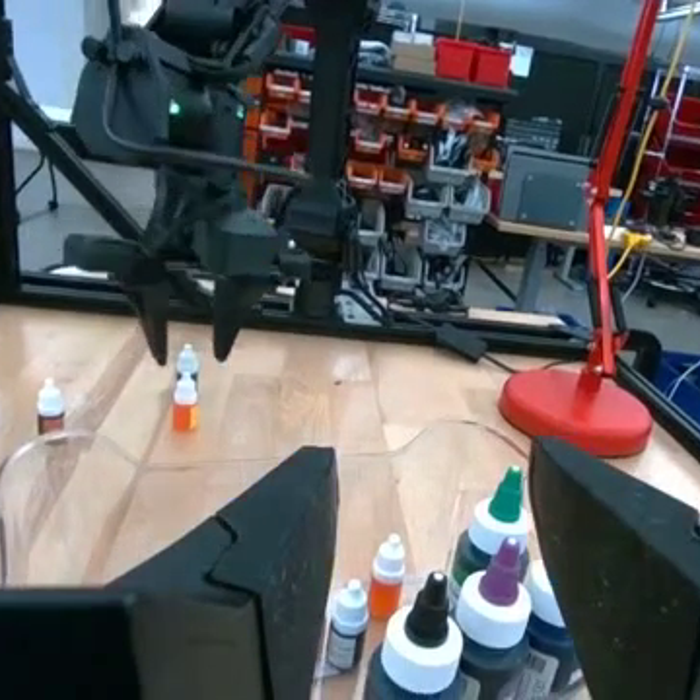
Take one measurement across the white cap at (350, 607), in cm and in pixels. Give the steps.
Actual size ≈ 2.5 cm
Opposite edges: (350, 582), (350, 634)
Size in pixels = 634 − 582 = 52 px
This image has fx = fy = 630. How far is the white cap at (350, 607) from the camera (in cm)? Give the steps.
Distance = focal length × actual size / size in pixels = 630 × 2.5 / 52 = 30.3 cm
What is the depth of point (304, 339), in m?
0.74
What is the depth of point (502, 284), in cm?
319.1
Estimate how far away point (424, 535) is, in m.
0.43
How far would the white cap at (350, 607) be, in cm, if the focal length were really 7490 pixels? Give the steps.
Distance = focal length × actual size / size in pixels = 7490 × 2.5 / 52 = 360.1 cm
